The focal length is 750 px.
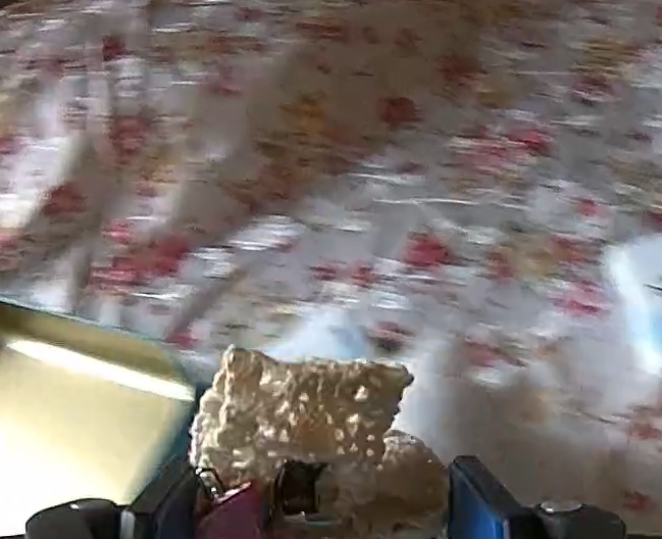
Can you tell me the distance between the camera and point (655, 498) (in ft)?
0.876

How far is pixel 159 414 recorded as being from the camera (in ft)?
1.100

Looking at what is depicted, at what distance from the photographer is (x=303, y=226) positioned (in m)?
0.412

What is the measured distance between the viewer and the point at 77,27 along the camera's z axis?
0.453m

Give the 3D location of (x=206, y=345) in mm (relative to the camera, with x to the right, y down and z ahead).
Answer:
(-61, 37, 369)

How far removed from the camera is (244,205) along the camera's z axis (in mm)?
427

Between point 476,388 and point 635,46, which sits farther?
point 635,46

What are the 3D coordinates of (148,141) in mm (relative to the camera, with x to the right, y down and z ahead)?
(-102, -72, 416)

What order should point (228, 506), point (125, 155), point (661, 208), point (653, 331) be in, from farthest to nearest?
point (125, 155) → point (661, 208) → point (653, 331) → point (228, 506)

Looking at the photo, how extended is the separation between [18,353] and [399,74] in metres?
0.279

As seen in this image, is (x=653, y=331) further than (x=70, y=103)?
No

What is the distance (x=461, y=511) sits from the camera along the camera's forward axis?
0.367 feet

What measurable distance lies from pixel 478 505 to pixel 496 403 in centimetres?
14.7

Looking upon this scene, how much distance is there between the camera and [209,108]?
0.415 m

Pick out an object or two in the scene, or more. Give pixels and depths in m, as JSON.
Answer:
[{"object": "knitted cream pouch", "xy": [300, 410], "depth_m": 0.119}, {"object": "flowery bedspread", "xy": [616, 20], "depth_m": 0.489}]

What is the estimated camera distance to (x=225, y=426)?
117 mm

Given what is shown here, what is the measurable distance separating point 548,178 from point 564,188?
0.013 meters

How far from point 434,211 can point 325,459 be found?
11.57 inches
